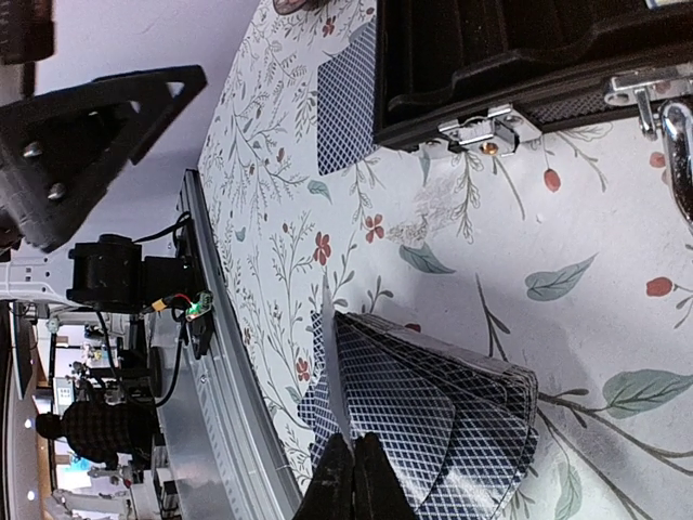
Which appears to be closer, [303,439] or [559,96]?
[559,96]

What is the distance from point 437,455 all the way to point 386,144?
0.108 meters

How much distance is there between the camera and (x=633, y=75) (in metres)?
0.060

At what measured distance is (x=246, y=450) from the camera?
0.961ft

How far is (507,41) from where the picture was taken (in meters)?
0.097

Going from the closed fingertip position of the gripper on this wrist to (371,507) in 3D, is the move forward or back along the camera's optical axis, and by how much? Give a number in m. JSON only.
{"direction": "back", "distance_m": 0.034}

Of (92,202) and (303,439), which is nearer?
(92,202)

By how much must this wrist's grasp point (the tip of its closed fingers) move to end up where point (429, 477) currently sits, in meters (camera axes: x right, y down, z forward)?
(0.024, 0.017, 0.007)

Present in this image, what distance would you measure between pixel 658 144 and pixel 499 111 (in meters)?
0.051

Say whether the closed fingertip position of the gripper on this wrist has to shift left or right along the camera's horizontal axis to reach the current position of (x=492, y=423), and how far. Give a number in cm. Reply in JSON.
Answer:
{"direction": "right", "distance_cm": 4.0}

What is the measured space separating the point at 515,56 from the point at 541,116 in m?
0.026

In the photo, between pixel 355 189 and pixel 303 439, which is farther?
pixel 303 439

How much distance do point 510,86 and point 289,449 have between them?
24.6cm

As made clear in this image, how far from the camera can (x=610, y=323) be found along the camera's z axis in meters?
0.090

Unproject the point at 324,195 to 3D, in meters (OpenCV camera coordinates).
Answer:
(-0.014, -0.037, 0.217)

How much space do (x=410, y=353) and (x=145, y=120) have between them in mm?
133

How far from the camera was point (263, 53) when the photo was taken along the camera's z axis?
33.3cm

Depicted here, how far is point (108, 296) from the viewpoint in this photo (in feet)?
1.116

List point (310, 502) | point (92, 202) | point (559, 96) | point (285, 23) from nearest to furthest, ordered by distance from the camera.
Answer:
point (310, 502) < point (559, 96) < point (92, 202) < point (285, 23)

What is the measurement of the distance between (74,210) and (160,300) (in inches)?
11.53

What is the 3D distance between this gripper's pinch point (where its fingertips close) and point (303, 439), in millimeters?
144

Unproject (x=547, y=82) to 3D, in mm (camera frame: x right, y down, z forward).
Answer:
(51, -45, 78)

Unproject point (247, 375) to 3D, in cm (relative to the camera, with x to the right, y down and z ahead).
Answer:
(-8.9, 10.3, 30.4)

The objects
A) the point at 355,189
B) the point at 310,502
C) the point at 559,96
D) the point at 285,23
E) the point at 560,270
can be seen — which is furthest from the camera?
the point at 285,23

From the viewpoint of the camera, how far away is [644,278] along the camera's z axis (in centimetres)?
8.2

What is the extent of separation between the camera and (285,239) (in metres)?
0.252

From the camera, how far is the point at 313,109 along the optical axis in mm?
236
